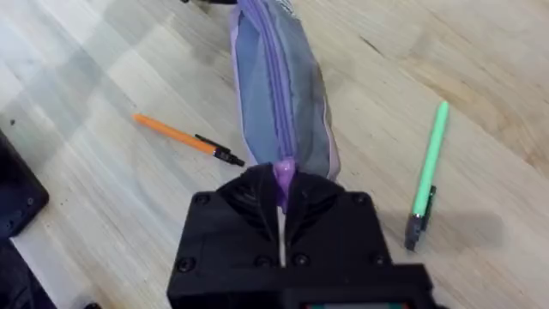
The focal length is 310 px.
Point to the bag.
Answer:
[279,86]

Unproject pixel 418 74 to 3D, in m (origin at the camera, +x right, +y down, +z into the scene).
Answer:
(0.143, -0.078, 0.321)

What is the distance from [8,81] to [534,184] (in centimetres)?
61.8

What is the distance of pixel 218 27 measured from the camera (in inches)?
14.68

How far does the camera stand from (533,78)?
30.1 cm

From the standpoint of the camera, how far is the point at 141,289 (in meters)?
0.338

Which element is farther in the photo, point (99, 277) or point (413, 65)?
point (99, 277)

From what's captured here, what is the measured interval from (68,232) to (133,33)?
252mm

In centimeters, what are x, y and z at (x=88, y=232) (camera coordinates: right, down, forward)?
(-21.8, 9.4, 36.0)

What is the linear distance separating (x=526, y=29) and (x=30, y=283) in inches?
23.77

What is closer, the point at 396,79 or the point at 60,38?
the point at 396,79

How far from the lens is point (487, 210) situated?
289 mm

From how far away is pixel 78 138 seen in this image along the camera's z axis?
38.3 centimetres

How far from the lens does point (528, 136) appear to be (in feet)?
0.961

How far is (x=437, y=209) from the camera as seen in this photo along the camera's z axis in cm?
29.7

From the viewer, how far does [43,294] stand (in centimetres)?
36.0

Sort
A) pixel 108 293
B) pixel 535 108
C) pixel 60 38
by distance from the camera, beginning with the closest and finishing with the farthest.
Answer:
pixel 535 108 → pixel 108 293 → pixel 60 38

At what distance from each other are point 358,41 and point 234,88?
145 mm
